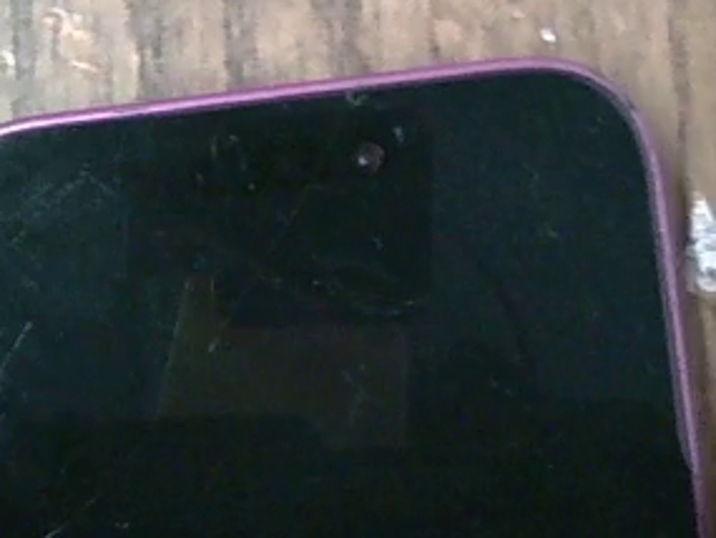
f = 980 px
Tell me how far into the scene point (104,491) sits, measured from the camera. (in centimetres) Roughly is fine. 9cm from the camera.
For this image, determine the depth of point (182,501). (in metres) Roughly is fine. The depth is 0.09m.
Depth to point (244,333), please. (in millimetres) Its depth is about 93mm.
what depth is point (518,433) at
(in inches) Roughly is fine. It's 4in away.
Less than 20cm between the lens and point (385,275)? yes
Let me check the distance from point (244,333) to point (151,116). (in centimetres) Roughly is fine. About 2cm.
